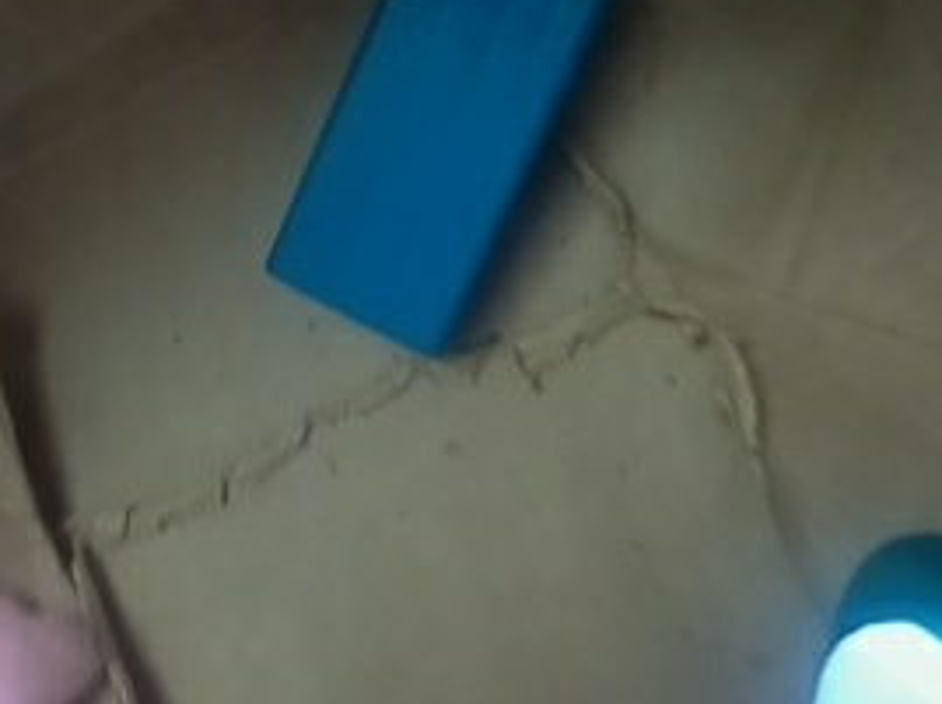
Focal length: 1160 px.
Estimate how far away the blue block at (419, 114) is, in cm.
18.0
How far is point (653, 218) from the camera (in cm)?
19.1
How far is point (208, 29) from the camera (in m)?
0.197
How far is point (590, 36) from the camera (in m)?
0.174
